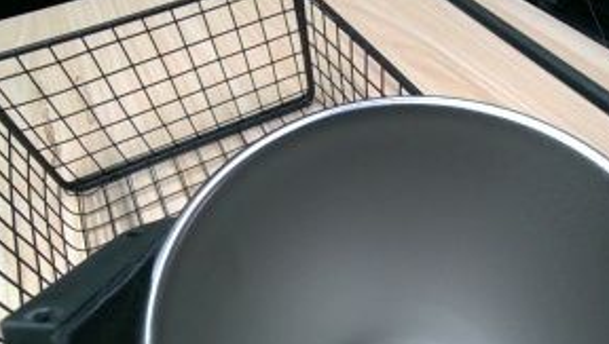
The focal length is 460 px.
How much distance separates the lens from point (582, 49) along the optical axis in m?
0.290

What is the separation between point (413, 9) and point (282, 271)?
1.002ft

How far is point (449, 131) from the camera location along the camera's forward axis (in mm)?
95

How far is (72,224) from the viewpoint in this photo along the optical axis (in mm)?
243

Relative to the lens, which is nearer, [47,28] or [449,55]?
[449,55]

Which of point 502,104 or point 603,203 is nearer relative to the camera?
point 603,203

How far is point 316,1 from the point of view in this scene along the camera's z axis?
0.218m

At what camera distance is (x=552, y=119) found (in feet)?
0.818

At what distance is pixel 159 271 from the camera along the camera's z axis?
6.6 centimetres

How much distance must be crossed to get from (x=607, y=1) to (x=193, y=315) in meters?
1.603

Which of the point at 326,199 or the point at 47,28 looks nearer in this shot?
the point at 326,199

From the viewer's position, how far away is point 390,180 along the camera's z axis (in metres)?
0.101

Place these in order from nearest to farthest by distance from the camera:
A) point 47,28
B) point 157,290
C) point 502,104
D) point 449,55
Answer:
point 157,290, point 502,104, point 449,55, point 47,28

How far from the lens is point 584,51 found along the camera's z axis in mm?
289

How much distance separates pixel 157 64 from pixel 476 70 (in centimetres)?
21.5

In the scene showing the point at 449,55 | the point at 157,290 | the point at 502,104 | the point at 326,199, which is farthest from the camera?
the point at 449,55

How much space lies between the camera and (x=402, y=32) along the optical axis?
32.7cm

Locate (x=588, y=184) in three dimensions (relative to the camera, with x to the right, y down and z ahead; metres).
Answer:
(0.049, 0.002, 0.074)

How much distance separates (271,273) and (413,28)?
28.3 centimetres

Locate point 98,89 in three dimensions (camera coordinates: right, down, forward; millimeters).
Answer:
(-134, -53, 322)

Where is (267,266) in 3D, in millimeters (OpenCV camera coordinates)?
(-7, 18, 88)

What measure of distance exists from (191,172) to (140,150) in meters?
0.038

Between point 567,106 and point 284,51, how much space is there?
7.35 inches
